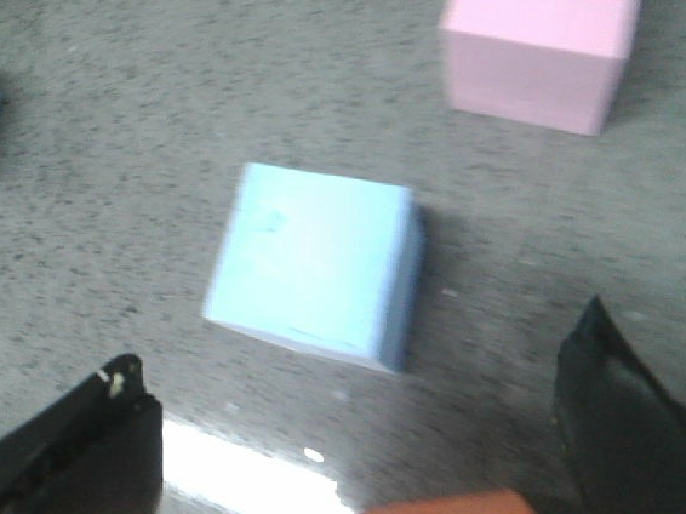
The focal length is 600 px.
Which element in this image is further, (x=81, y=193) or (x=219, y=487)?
(x=81, y=193)

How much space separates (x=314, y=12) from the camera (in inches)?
11.98

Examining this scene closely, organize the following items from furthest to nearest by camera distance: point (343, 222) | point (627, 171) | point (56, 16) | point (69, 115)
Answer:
point (56, 16), point (69, 115), point (627, 171), point (343, 222)

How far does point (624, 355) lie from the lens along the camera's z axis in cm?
10.3

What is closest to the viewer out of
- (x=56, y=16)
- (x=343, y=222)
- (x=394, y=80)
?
(x=343, y=222)

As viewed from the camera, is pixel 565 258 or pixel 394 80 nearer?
pixel 565 258

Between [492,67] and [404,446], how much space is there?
153 mm

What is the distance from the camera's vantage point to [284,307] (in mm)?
202

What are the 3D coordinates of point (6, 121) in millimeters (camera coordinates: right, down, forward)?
(-181, -73, 320)

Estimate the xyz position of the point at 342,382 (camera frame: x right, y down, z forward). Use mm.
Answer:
(0, 52, 250)

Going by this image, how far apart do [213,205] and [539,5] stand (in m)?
0.164

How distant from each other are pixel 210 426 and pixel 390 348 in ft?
0.292

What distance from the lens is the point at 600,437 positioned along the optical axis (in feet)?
0.323

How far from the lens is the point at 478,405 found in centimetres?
23.8

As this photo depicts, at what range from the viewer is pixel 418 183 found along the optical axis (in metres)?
0.268

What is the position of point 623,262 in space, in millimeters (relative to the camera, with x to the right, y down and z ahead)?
(113, 2, 243)

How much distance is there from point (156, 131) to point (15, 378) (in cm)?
13.3

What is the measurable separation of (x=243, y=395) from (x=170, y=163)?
0.394ft

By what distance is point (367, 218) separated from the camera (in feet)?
0.672

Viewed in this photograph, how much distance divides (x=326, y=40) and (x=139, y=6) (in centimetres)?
11.1

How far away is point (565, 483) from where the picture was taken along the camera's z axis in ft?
0.739

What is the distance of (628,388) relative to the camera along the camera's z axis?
0.307ft

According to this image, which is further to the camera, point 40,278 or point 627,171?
point 40,278
